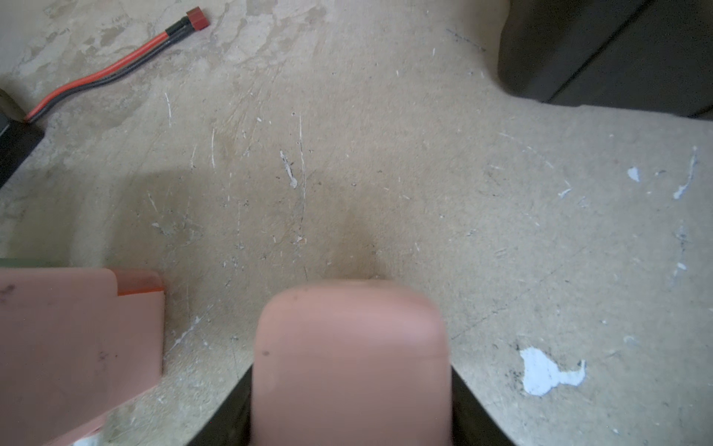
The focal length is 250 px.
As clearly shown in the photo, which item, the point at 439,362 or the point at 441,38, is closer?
the point at 439,362

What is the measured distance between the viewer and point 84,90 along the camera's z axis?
0.193 m

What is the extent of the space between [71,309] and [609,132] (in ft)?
0.914

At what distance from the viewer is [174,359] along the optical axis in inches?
5.83

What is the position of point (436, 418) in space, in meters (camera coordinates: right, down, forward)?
(0.022, 0.051, 0.068)

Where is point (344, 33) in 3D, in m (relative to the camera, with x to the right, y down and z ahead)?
(-0.007, -0.121, 0.174)

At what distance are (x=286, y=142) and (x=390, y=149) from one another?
6.8 centimetres

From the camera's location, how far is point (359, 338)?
69 millimetres

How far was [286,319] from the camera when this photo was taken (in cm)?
7.0

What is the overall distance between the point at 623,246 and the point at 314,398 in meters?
0.167

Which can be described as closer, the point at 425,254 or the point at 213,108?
the point at 425,254

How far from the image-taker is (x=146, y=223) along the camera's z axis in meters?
0.166

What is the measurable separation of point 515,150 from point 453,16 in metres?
0.095

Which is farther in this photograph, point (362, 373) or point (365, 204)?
point (365, 204)

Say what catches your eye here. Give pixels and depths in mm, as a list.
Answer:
- pink sharpener [350, 359]: 68 mm

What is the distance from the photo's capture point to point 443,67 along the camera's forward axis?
0.160m

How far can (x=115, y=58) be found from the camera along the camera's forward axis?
0.641 feet

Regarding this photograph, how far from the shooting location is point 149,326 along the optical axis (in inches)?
5.46
